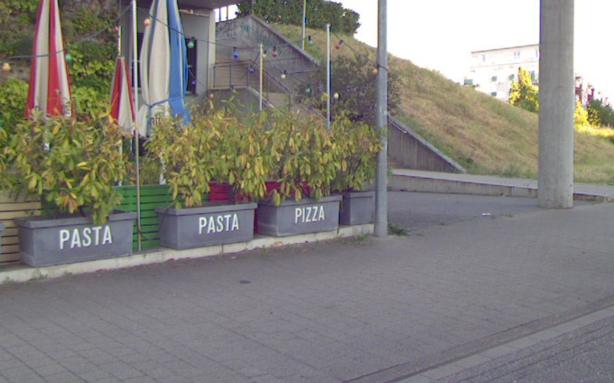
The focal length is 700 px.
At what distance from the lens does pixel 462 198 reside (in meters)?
14.0

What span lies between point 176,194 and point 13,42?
13.8 metres

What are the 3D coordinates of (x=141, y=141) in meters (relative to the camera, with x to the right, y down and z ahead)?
(-1.72, -0.50, 7.30)

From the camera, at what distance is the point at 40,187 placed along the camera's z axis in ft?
22.2

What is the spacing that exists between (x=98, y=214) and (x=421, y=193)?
31.4 feet

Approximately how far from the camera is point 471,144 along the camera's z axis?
22.2m

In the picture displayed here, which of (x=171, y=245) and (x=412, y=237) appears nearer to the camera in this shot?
(x=171, y=245)

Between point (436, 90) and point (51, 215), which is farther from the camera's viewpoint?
point (436, 90)

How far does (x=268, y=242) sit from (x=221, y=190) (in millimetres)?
810

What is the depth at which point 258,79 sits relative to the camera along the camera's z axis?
26.4 m

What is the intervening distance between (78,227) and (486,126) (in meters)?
21.0

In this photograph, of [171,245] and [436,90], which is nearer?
[171,245]

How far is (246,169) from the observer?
7.75m

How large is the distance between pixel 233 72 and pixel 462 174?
10824 millimetres

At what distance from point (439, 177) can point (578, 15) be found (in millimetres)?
5301

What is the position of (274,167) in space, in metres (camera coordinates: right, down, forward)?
(-0.39, -0.28, 8.47)

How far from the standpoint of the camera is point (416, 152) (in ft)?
69.1

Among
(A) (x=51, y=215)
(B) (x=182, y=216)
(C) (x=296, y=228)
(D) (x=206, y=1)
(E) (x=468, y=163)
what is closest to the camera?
(A) (x=51, y=215)

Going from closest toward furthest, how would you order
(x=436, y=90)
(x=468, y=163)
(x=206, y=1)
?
(x=468, y=163), (x=206, y=1), (x=436, y=90)

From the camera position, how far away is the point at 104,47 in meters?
21.1

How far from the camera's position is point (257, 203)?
8542 mm

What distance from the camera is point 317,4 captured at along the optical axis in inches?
1155

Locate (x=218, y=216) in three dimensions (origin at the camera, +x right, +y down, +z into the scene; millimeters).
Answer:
(-939, 249, 7559)
